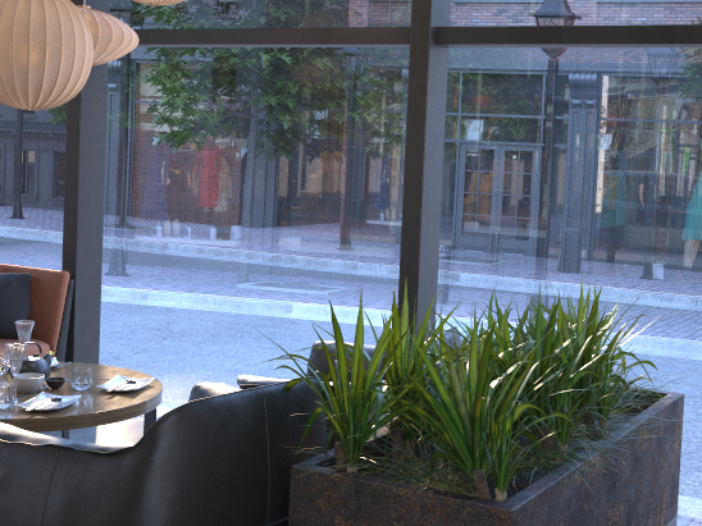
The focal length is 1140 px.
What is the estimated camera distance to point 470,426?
10.4 feet

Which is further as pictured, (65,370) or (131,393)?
(65,370)

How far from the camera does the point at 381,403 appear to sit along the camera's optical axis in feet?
10.5

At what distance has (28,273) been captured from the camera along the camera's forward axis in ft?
20.5

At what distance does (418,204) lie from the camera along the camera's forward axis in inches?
202

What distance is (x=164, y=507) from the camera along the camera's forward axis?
3227mm

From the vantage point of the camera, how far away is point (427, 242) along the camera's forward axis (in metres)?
5.20

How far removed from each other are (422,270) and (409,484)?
6.76ft

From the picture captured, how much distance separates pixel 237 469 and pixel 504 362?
0.89 meters

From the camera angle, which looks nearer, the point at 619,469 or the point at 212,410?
the point at 212,410

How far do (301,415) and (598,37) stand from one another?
2.17 meters

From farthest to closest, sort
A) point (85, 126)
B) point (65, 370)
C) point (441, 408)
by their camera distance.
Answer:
point (85, 126) → point (65, 370) → point (441, 408)

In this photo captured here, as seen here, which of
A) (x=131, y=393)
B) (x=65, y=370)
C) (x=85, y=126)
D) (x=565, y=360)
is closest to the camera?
(x=565, y=360)

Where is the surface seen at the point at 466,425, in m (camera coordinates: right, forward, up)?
(0.32, 3.18, -0.45)

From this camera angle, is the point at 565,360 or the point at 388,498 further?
the point at 565,360

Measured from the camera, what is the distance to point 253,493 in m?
3.41

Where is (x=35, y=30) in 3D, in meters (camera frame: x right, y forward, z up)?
(-1.17, 4.27, 0.87)

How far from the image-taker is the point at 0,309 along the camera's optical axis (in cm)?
601

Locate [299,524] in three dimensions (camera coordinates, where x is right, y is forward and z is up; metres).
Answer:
(-0.15, 3.36, -0.76)

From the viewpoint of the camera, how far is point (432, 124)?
16.9ft

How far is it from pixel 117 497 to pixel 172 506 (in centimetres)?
16

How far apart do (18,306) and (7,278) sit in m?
0.17

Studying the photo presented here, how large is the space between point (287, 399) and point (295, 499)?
0.32m
